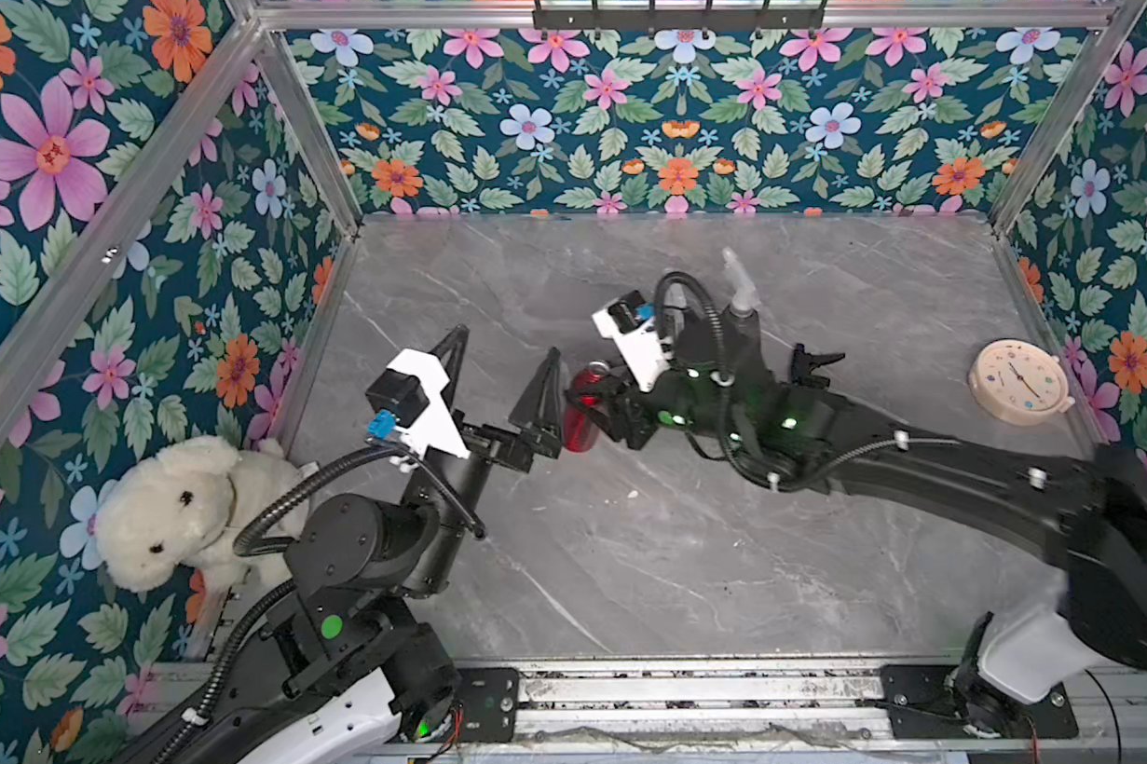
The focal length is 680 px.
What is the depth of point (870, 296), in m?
1.120
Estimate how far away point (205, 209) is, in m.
0.885
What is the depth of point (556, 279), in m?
1.148
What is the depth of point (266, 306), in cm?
102.5
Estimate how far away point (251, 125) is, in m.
0.983
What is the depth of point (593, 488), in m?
0.920
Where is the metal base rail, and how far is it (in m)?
(528, 734), 0.745 m
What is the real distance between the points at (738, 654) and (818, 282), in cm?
58.5
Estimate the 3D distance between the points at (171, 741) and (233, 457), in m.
0.367
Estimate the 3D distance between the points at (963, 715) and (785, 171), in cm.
81.1
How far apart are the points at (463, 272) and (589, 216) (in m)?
0.253
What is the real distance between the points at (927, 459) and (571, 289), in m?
0.718
